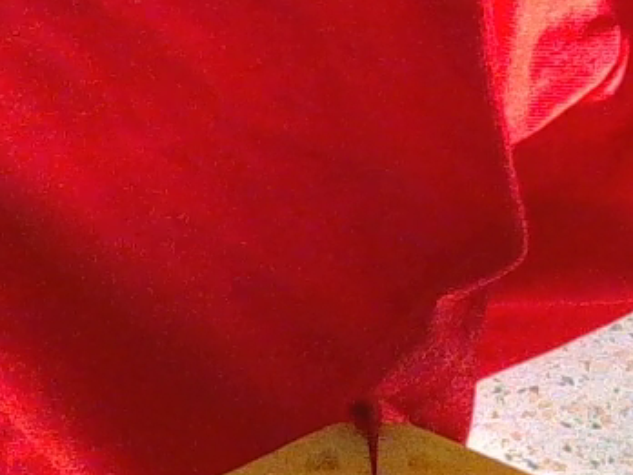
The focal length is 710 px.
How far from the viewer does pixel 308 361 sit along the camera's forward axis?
0.483 ft

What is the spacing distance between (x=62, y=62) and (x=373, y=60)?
6.3cm

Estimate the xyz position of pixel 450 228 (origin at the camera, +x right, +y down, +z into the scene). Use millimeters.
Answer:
(23, -2, 122)

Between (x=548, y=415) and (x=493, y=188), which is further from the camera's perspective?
(x=548, y=415)

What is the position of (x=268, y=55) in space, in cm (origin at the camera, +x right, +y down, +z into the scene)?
(-0.8, -3.2, 12.4)

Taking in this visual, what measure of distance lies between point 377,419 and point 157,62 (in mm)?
79

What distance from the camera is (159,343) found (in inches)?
6.30

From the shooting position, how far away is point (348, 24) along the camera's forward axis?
0.376 ft

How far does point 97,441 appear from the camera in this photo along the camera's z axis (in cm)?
16.7

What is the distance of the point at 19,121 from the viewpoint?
0.487 feet

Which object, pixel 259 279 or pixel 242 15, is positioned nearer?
pixel 242 15

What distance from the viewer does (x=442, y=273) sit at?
125 millimetres

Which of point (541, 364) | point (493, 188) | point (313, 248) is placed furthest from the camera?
point (541, 364)

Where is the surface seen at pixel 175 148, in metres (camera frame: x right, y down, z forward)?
(-0.027, -0.018, 0.141)

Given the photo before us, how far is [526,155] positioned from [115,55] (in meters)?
0.08

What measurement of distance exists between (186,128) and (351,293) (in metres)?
0.04

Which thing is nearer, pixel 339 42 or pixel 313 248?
pixel 339 42

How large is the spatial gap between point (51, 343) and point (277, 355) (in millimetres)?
54

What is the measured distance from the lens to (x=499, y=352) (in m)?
0.15

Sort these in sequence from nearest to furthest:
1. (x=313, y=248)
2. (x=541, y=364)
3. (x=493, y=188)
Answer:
1. (x=493, y=188)
2. (x=313, y=248)
3. (x=541, y=364)

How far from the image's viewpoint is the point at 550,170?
12.1cm

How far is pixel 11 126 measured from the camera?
0.15 meters
